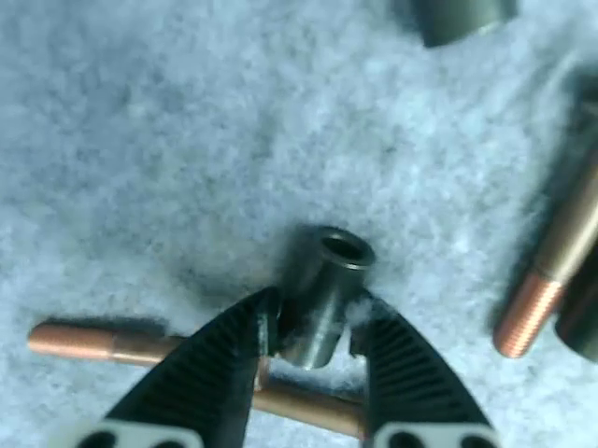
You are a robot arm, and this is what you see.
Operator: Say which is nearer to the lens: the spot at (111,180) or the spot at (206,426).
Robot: spot at (206,426)
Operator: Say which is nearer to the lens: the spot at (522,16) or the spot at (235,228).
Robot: spot at (522,16)
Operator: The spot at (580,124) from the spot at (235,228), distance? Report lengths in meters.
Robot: 0.085
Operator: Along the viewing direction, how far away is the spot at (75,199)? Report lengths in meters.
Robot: 0.112
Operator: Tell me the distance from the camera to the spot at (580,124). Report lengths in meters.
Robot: 0.094
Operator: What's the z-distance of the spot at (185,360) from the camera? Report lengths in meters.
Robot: 0.094
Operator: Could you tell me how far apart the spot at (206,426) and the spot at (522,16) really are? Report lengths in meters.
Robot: 0.102
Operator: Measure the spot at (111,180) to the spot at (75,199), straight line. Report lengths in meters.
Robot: 0.012
